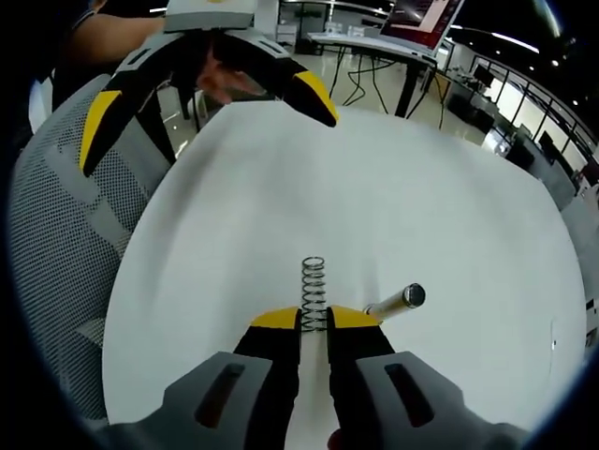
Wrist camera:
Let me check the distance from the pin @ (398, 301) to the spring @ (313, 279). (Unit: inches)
Best guess: 2.7 inches.

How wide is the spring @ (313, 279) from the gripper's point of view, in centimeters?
1.6 centimeters

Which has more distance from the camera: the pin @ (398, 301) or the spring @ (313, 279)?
The spring.

